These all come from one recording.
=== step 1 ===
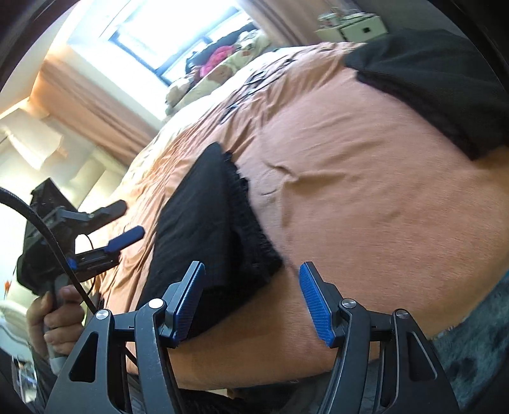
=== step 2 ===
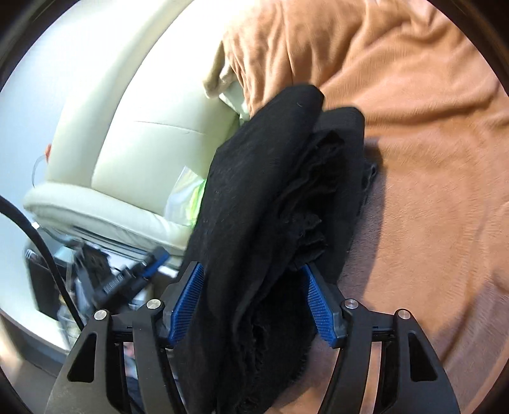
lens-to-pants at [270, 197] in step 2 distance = 0.10 metres.
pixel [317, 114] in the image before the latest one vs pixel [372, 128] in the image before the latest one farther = Pixel [317, 114] in the image before the latest one.
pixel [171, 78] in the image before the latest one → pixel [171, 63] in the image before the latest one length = 0.21 metres.
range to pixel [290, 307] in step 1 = 0.18 metres.
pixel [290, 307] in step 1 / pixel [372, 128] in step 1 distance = 0.25 metres.
